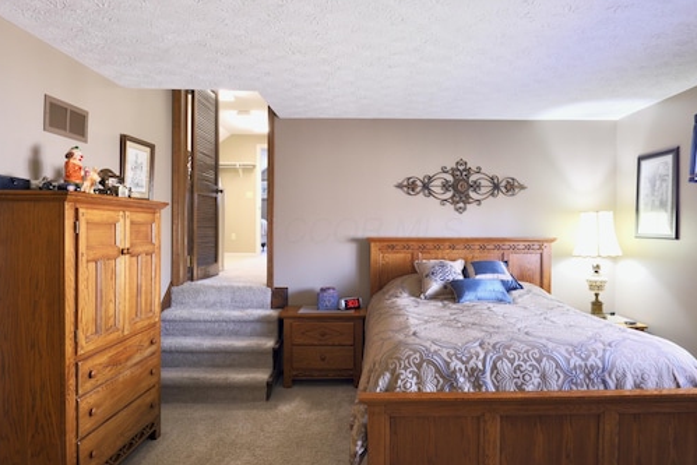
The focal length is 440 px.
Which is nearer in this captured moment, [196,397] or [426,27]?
[426,27]

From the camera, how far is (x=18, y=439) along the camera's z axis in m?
2.08

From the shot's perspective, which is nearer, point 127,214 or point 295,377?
point 127,214

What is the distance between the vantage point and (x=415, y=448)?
2014 millimetres

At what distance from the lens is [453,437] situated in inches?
79.0

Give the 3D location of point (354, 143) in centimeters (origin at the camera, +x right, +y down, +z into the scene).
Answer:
(6, -86, 420)

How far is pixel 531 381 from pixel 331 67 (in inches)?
85.5

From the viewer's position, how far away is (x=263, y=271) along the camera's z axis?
5.32 meters

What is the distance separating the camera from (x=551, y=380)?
6.71 feet

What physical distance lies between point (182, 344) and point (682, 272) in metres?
3.98

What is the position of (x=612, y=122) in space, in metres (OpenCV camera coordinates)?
(2.56, -1.07, 4.08)

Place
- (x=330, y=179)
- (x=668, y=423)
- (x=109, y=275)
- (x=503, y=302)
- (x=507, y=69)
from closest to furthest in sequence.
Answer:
(x=668, y=423) → (x=109, y=275) → (x=507, y=69) → (x=503, y=302) → (x=330, y=179)

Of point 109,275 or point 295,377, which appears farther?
point 295,377

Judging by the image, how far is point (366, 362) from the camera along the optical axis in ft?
7.96

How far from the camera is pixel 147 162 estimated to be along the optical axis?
3.69m

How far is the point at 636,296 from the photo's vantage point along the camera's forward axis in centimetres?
374

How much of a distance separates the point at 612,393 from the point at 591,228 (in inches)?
87.2

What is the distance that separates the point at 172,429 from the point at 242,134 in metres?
5.88

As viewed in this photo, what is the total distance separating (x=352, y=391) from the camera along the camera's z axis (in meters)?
3.68

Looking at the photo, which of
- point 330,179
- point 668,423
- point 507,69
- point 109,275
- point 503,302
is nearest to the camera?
point 668,423

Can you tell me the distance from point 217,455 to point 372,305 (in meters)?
1.59

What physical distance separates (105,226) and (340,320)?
6.71 ft

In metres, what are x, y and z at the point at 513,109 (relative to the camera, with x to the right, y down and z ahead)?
(1.44, -1.07, 3.73)
